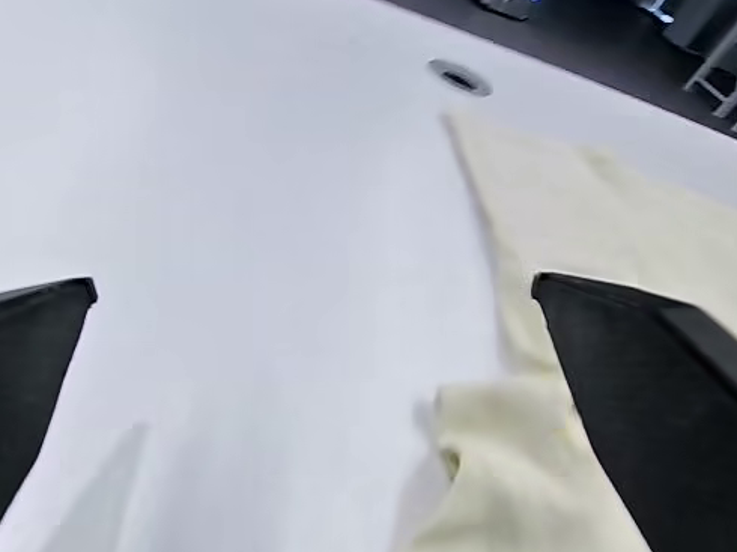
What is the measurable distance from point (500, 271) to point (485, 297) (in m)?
0.026

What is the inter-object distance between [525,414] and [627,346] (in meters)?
0.113

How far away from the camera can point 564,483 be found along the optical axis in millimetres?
162

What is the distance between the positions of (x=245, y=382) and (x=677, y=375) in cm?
11.9

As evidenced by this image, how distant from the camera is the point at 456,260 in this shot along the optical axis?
0.235m

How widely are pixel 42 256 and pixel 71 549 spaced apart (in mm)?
99

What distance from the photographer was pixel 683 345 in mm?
63

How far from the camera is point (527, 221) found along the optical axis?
29.0 cm

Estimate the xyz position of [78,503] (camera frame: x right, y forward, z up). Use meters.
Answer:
(-0.069, 0.105, -0.054)

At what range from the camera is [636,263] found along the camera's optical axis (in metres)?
0.302

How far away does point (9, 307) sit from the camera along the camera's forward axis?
2.78 inches

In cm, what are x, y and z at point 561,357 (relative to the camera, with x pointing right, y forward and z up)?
(3.9, 9.3, -1.6)

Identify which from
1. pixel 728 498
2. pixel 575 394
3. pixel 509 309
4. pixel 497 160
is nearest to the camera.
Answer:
pixel 728 498

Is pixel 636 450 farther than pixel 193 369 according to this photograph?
No

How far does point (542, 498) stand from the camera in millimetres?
153

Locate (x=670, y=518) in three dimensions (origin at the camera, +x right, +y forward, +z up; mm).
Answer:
(40, 63, -33)

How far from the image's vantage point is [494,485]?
148 mm

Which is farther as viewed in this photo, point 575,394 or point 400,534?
point 400,534

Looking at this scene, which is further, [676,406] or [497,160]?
[497,160]

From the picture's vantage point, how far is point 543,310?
0.100 m

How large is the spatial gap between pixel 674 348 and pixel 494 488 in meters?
0.102

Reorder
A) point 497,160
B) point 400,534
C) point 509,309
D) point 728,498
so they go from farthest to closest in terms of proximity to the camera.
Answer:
1. point 497,160
2. point 509,309
3. point 400,534
4. point 728,498
